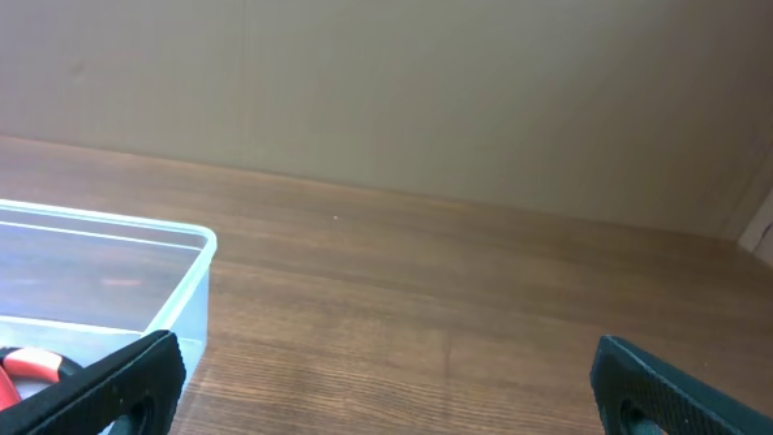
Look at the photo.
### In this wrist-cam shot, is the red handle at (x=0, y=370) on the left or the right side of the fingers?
Left.

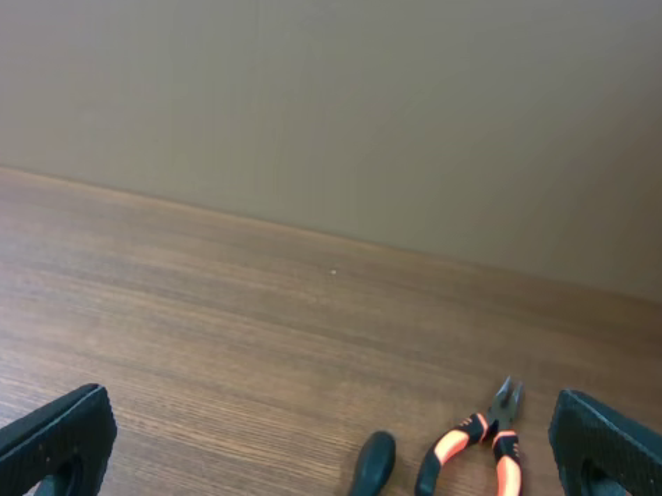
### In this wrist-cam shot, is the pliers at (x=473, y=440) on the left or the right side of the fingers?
Right.

